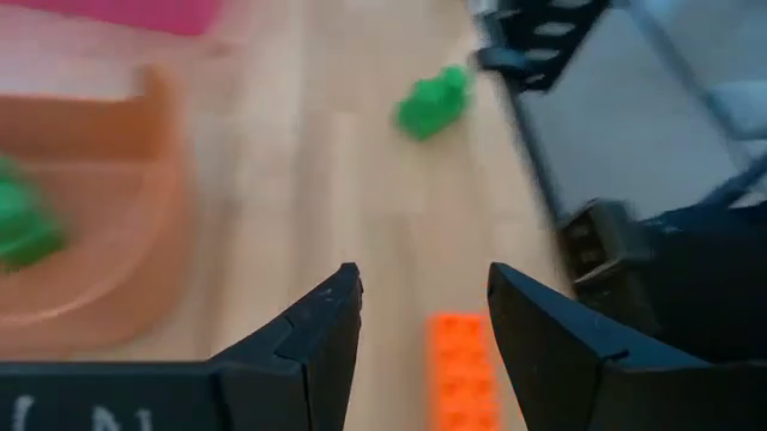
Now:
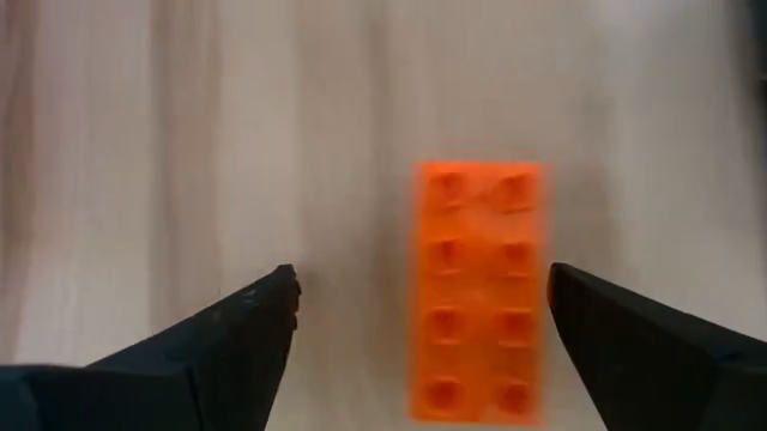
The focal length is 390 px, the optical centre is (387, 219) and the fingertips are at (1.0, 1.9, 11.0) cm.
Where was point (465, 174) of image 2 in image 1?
[456, 319]
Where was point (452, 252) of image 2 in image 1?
[452, 356]
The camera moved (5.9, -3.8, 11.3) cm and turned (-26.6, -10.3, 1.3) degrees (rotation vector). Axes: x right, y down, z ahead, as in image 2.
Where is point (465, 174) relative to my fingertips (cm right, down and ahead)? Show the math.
In image 1: (456, 319)
Lens distortion: small
Corrected for the turn = (456, 319) rotated by (26.6, 10.3, -1.3) degrees = (532, 132)
Parallax in x = 532 − 465 = 67 px
Pixels from centre = 532 − 387 = 145 px
Depth = (focal length × move right − pixels from centre × move ahead) ÷ parallax = (390 × 5.9 − 145 × 11.3) ÷ 67 = (2301 − 1638.5) ÷ 67 = 662.5 ÷ 67 = 9.9 cm
Right of the camera = (x − centre x) × depth ÷ focal length = (465 − 387) × 9.9 ÷ 390 = 2.0 cm
Down from the camera = (y − centre y) × depth ÷ focal length = (174 − 219) × 9.9 ÷ 390 = -1.1 cm
Offset = (right, down, depth) − fingertips = (2.0, -1.1, 9.9) − (1.0, 1.9, 11.0) = (1.0, -3.0, -1.1) cm
Between the fingers? no
